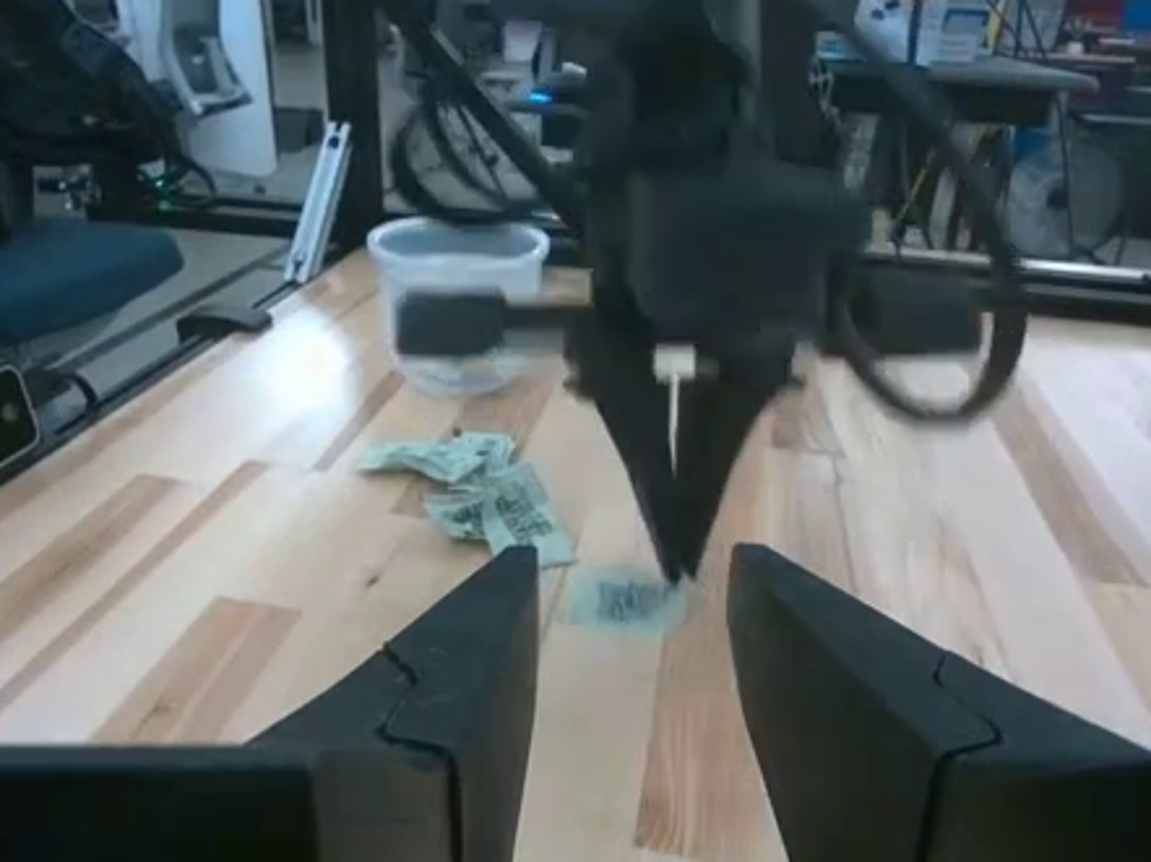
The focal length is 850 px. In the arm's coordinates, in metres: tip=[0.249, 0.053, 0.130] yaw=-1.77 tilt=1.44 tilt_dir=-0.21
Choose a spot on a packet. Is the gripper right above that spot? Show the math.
Packet: pixel (628, 600)
Where the gripper would land: below the image
Gap right in the image ≈ 0.030 m
Gap up in the image ≈ 0.180 m
Image right, in the arm's axes = (cos(yaw), sin(yaw)) = (cos(-1.77), sin(-1.77)) = (-0.198, -0.980)
Image up, in the arm's axes = (-sin(yaw), cos(yaw)) = (0.980, -0.198)
Move = gap right · image right + gap up · image up = 0.030 · (-0.198, -0.980) + 0.180 · (0.980, -0.198) = (0.170, -0.065) m
New position = tip + move = (0.249, 0.053) + (0.170, -0.065) = (0.419, -0.012) m
Length of the move = √(0.170² + (-0.065)²) = 0.182 m
Lined up (within 0.02 m)? 0.182 ≥ 0.02, so no
